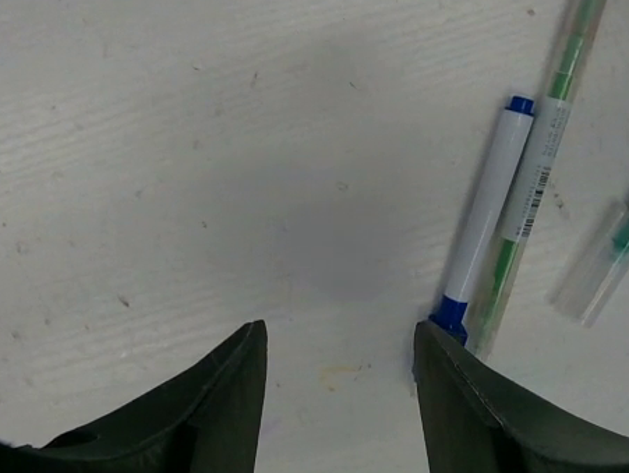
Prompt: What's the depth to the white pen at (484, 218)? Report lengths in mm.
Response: around 185 millimetres

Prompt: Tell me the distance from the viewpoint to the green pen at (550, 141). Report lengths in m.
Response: around 0.174 metres

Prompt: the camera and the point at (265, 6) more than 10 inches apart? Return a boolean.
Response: false

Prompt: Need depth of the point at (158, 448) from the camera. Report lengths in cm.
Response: around 6.7 centimetres

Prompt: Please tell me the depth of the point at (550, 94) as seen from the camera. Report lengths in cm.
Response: around 17.4 centimetres

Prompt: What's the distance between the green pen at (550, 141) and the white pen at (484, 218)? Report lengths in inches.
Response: around 1.3 inches

